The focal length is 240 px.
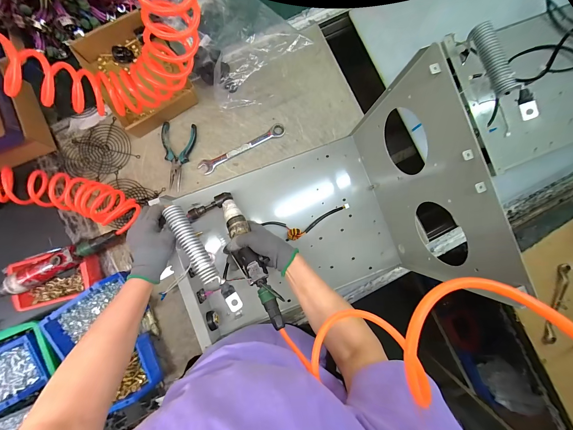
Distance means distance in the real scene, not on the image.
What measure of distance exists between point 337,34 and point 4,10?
0.72 metres

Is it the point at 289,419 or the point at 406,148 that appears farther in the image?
the point at 406,148

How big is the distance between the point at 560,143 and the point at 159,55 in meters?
0.91

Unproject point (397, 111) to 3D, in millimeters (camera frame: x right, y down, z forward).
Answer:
(181, -169, 393)

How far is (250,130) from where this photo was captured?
580 mm

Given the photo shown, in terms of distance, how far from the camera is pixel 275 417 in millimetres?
217

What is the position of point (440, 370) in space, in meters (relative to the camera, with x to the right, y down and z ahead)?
(0.684, 0.693, 1.073)

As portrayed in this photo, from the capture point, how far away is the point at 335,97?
59.4 cm

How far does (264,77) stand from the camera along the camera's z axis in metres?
0.57

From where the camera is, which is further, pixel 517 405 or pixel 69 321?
pixel 517 405

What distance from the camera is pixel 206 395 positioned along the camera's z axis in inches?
9.85

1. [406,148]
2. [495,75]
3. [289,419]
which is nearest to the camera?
[289,419]

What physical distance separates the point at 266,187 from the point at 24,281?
1.617ft

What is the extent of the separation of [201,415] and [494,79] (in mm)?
681

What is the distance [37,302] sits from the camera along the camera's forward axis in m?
0.50

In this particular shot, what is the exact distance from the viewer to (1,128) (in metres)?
0.44

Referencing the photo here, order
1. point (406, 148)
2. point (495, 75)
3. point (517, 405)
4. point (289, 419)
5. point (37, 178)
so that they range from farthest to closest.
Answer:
point (517, 405) > point (37, 178) > point (495, 75) > point (406, 148) > point (289, 419)

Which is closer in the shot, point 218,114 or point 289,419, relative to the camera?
point 289,419

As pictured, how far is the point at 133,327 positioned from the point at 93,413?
10.2 cm

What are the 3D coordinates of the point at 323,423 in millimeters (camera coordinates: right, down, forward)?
(32, 184, 213)

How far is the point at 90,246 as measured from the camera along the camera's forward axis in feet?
1.52

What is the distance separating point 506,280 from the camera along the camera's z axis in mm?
301

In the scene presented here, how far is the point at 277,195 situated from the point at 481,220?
14.91 inches
